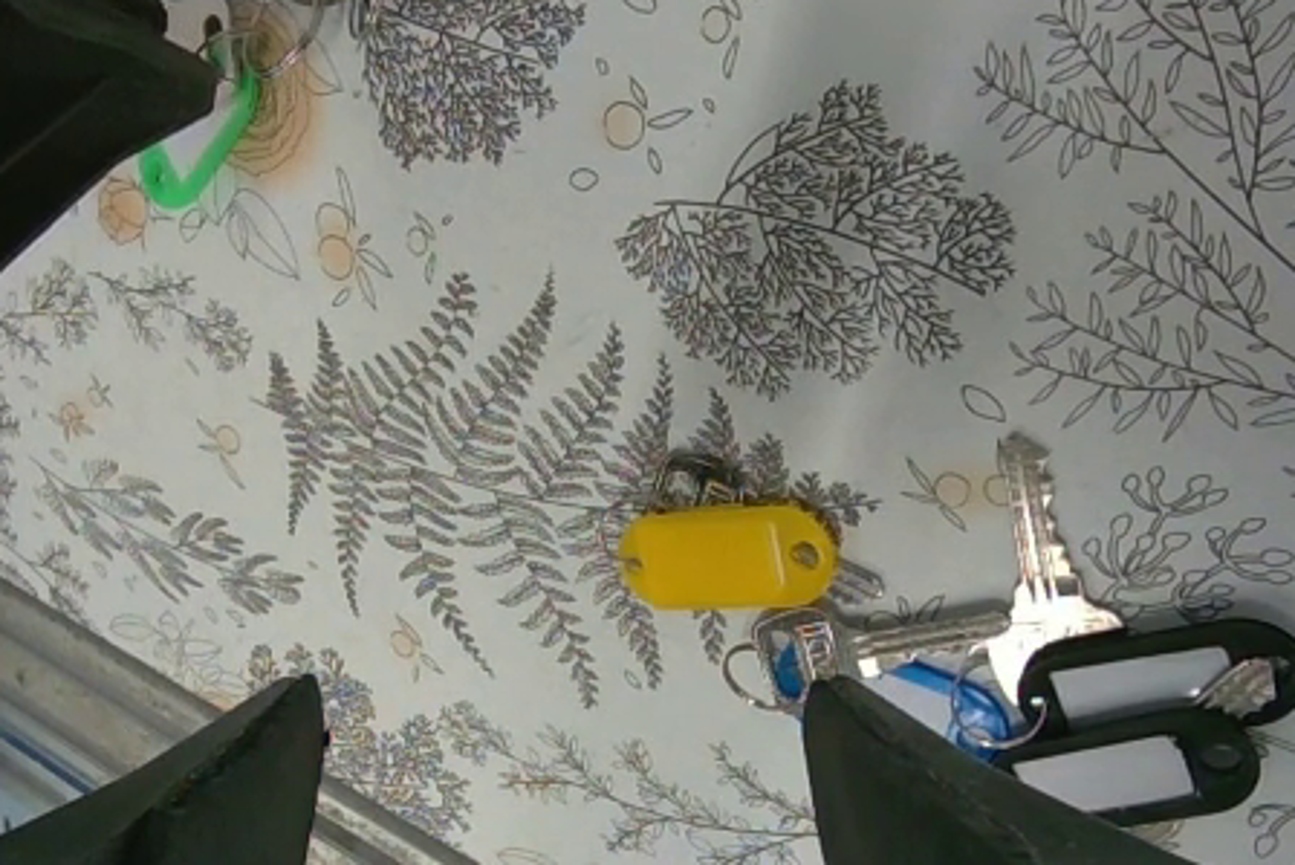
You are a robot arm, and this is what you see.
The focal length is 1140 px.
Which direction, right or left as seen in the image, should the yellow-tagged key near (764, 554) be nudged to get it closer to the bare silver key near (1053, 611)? right
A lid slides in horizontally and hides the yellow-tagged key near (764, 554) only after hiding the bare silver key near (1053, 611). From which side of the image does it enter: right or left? right
